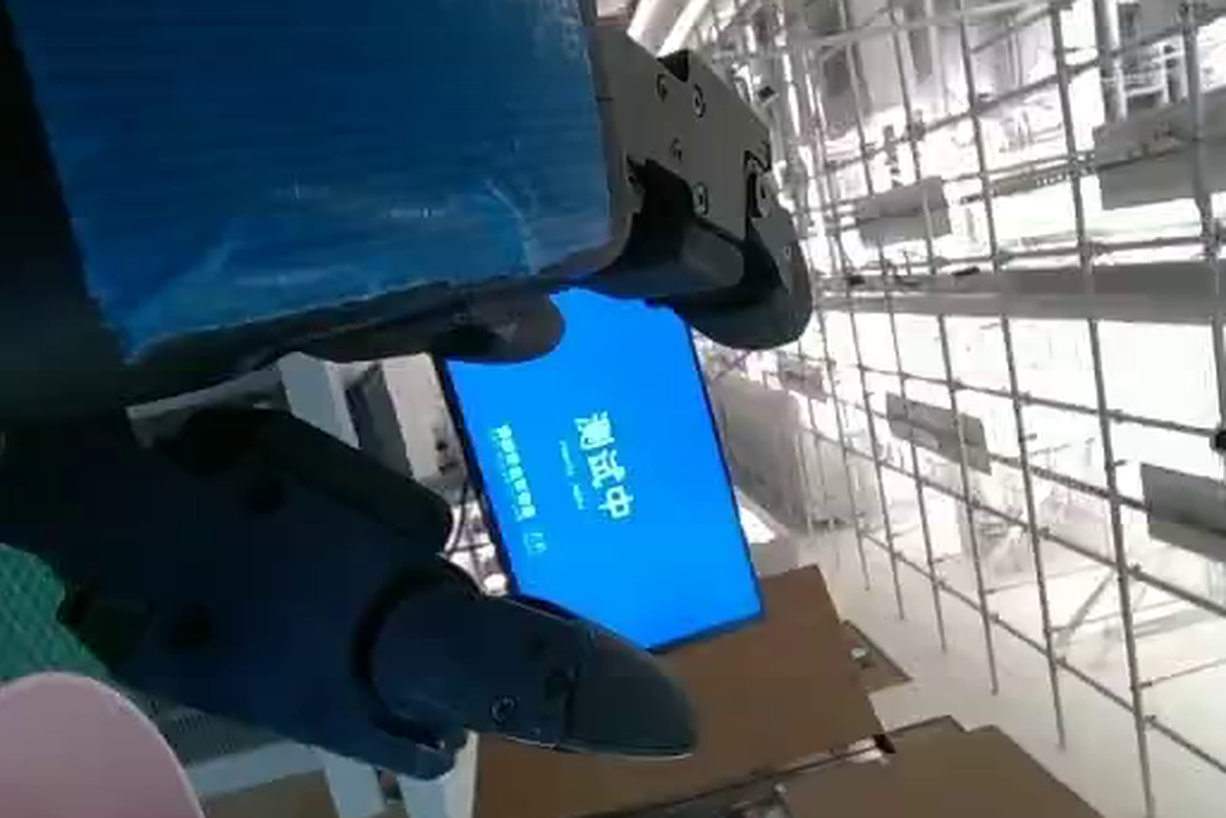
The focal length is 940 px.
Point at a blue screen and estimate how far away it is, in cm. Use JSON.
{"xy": [603, 501], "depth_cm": 121.6}
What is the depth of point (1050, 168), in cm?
327.6
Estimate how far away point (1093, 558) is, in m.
3.368
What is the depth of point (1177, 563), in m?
3.062
